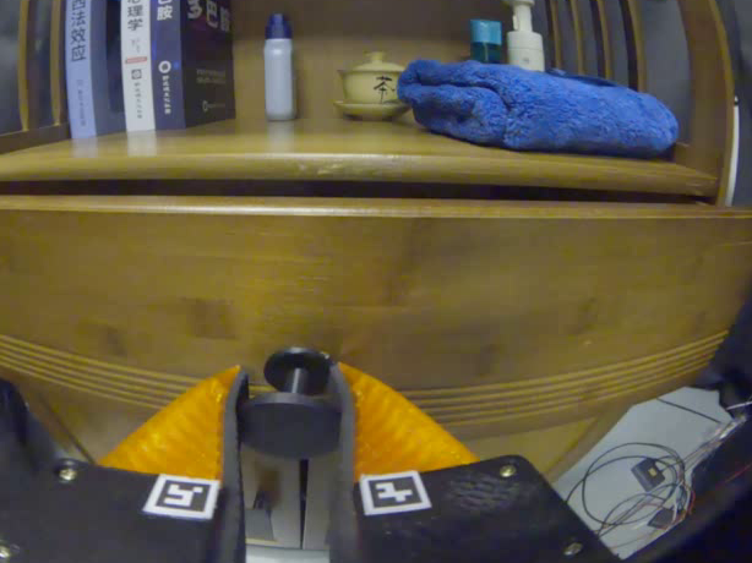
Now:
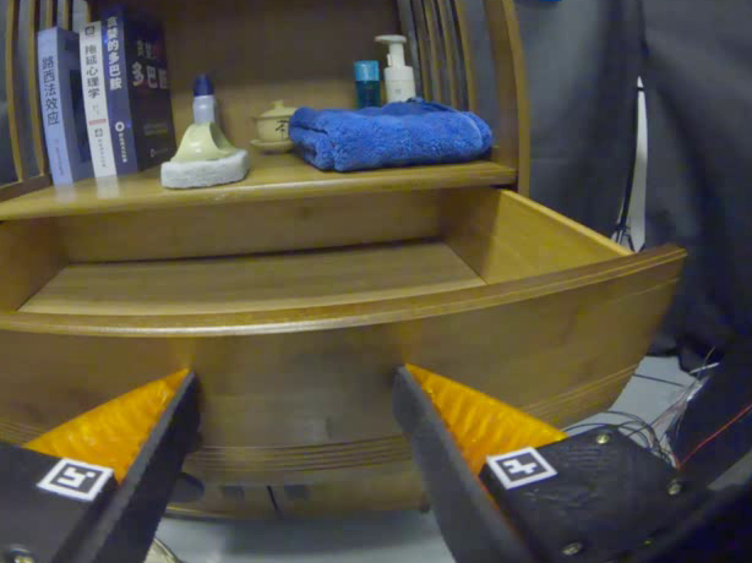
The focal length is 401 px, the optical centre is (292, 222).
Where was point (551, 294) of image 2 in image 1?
moved
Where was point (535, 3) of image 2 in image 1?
out of view
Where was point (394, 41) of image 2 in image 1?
[521, 1]
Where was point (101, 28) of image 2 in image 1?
out of view
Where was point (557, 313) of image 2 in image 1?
moved
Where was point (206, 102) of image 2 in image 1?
[282, 46]
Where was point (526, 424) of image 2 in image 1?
on the gripper
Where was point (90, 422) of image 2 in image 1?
on the gripper
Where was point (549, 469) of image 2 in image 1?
on the gripper
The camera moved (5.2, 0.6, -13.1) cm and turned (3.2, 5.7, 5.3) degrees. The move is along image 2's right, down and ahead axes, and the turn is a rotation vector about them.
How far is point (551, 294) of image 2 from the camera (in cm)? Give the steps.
Same point in image 1: it moved, so can't triangulate
Depth by eye: about 13.5 cm
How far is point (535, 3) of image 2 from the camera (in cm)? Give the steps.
Same point in image 1: out of view, so can't triangulate
Depth by eye: about 60.2 cm
